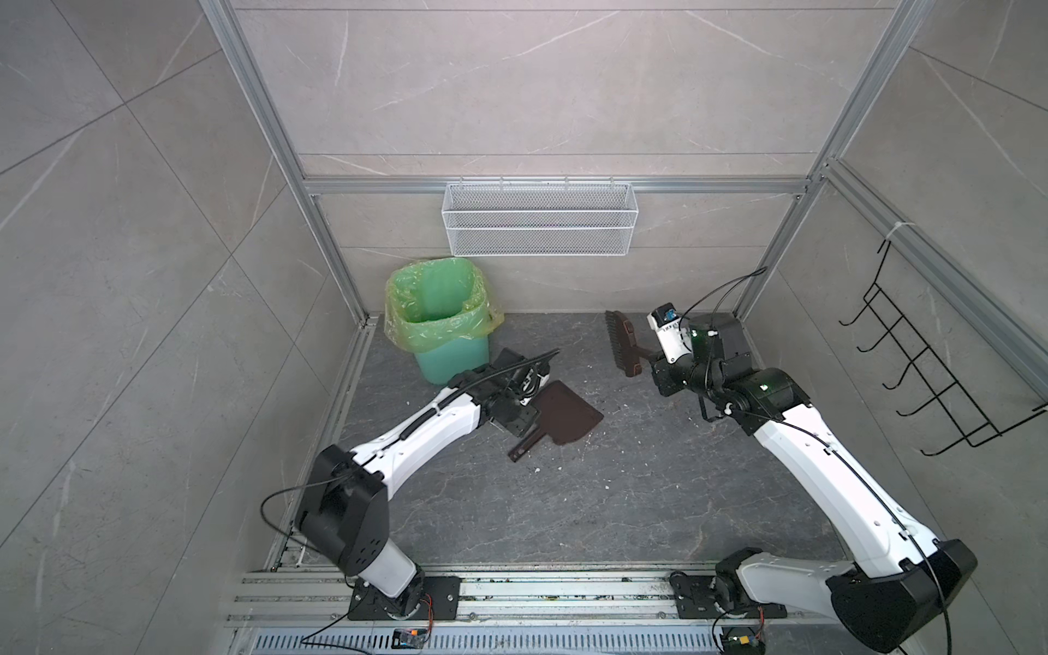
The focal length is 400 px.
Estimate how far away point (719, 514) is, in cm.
85.8
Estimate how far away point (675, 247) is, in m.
1.09
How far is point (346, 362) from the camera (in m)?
1.19
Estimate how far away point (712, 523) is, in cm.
84.8
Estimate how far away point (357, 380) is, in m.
1.09
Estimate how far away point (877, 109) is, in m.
0.80
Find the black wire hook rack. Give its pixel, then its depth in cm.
(946, 391), 63.5 cm
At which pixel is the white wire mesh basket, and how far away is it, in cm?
(477, 226), 95.5 cm
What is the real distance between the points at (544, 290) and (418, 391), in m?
0.47
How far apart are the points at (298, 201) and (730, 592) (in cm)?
118.8
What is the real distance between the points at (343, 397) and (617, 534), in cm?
77.0
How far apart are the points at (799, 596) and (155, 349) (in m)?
0.98
